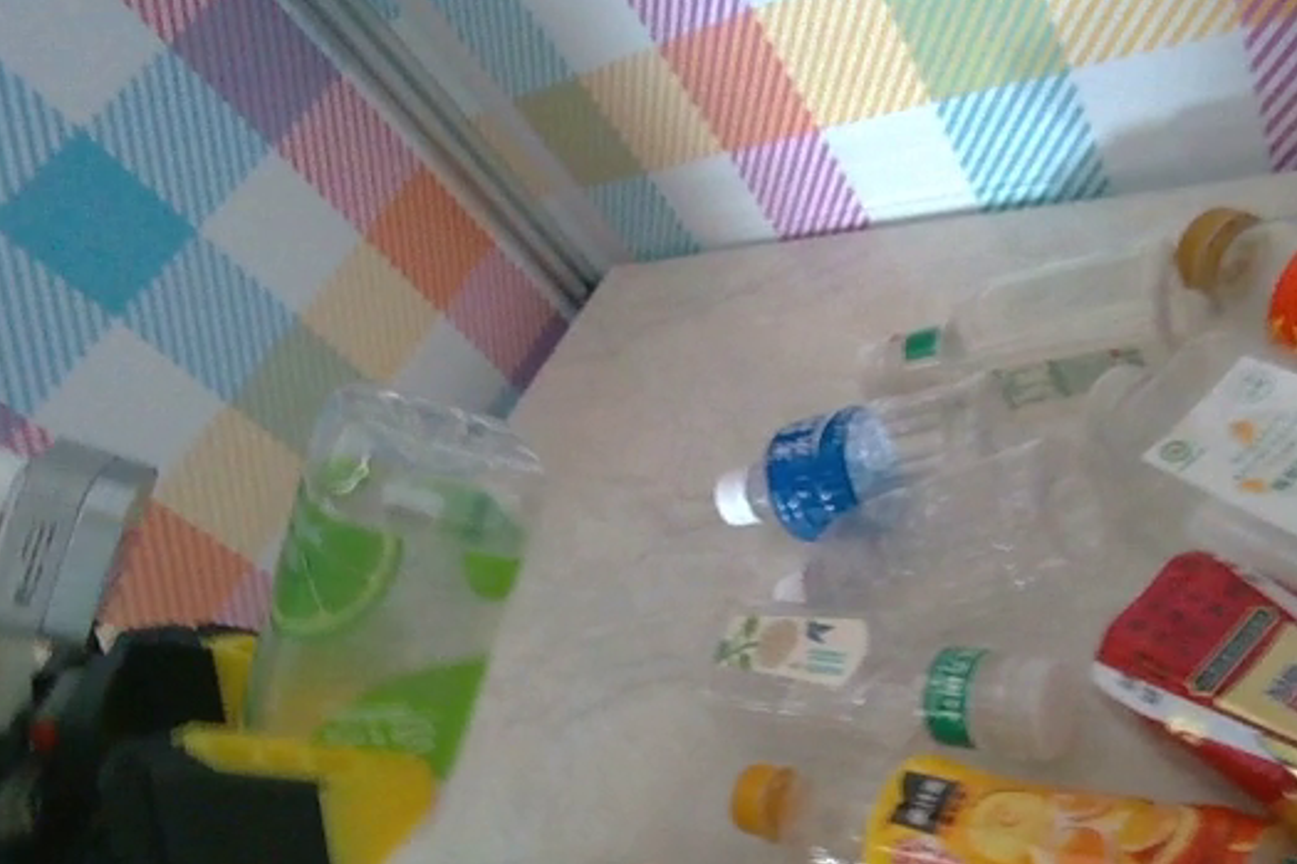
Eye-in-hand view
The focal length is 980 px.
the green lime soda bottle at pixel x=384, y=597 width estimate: 5.5 cm.
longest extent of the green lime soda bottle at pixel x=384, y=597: 8.0 cm.
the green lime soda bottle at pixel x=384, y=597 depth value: 24.5 cm.
